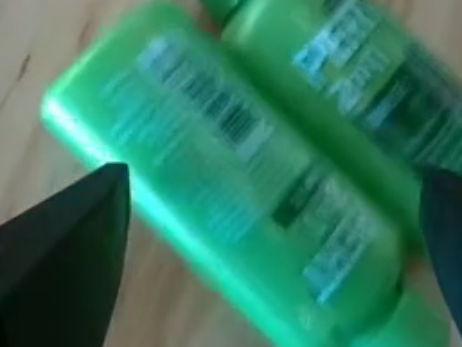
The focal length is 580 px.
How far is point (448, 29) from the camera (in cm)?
17.6
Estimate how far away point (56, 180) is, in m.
0.137
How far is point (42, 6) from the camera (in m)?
0.147
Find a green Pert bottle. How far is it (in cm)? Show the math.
Position in the image: (270, 223)
Endpoints: (200, 275), (319, 153)
Size in pixels = √((319 - 200)² + (275 - 153)²) = 170 px
Real size ≈ 3.6 cm
Distance from the camera = focal length × real size / size in pixels = 580 × 3.6 / 170 = 12.3 cm
